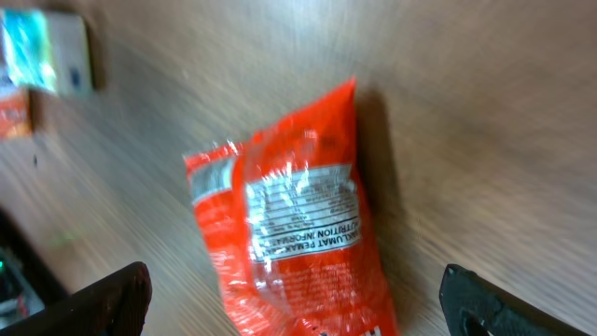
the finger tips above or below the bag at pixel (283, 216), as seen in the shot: Below.
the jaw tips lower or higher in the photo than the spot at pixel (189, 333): Higher.
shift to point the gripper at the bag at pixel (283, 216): 0.2 inches to the left and 0.4 inches up.
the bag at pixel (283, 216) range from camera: 4.3 inches.
